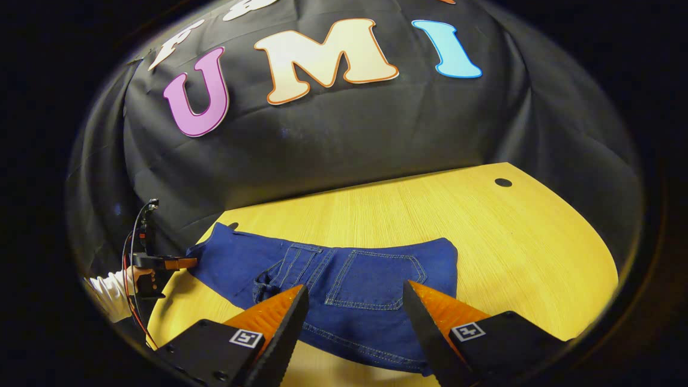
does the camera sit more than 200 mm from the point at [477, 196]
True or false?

True.

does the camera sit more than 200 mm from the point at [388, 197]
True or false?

True.

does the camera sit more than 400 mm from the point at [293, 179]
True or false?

True.

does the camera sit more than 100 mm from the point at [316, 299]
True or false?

True.

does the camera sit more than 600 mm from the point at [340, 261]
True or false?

False.

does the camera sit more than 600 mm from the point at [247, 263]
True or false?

False.

